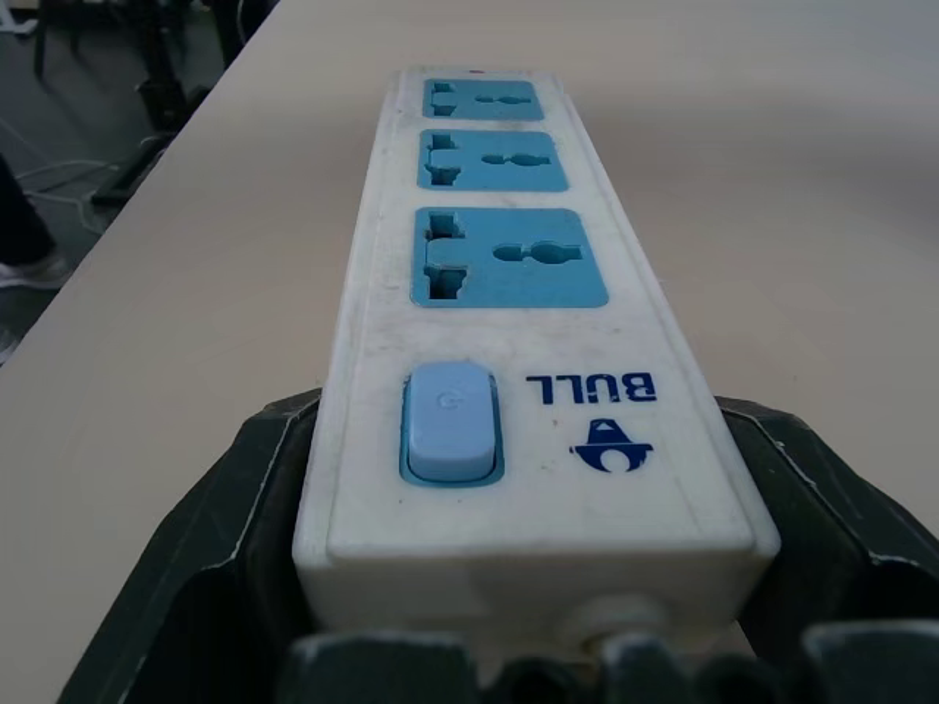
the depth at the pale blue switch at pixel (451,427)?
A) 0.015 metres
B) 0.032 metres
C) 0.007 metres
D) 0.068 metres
D)
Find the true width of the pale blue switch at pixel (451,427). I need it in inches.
0.5 inches
